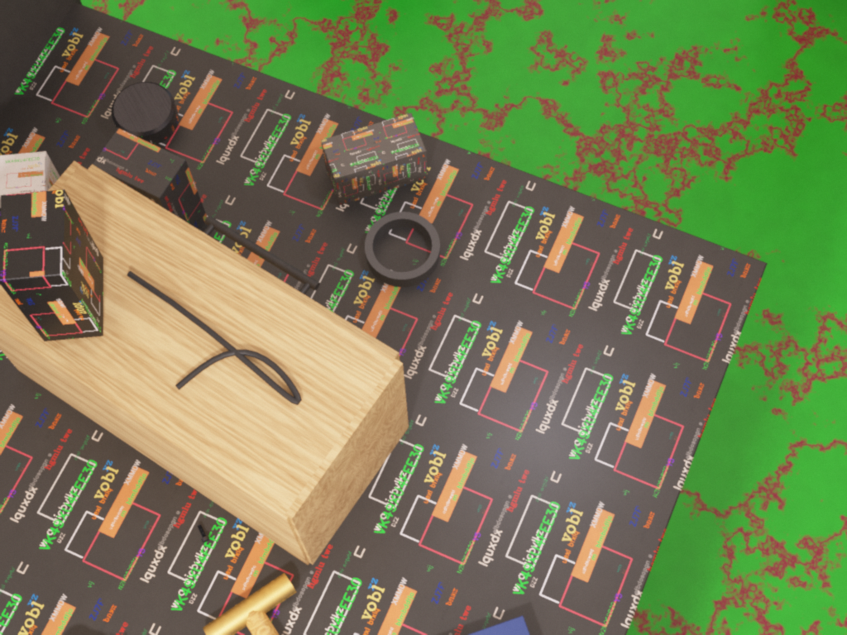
<question>What is the distance between the camera and the box located at (375,159)?</question>
<answer>1.65 m</answer>
<question>Identify whichever of the spot at pixel (270,301) and the spot at pixel (374,108) lies farther from the camera.</question>
<answer>the spot at pixel (374,108)</answer>
<question>How far apart, point to point, are the spot at pixel (7,184) and the box located at (375,159)?</question>
<answer>0.46 m</answer>
<question>I'd like the distance from the camera to the spot at pixel (7,184).</question>
<answer>1.63 m</answer>
<question>Depth estimate for the spot at pixel (16,245), please.</question>
<answer>1.27 m</answer>
<question>What's the depth of the spot at pixel (368,456) in this frame?</question>
<answer>1.48 m</answer>
<question>How much distance lies between the spot at pixel (374,108) and the spot at pixel (368,456), point to point?</question>
<answer>1.25 m</answer>
<question>The spot at pixel (161,370) is how far from the spot at pixel (270,301)?</question>
<answer>0.14 m</answer>
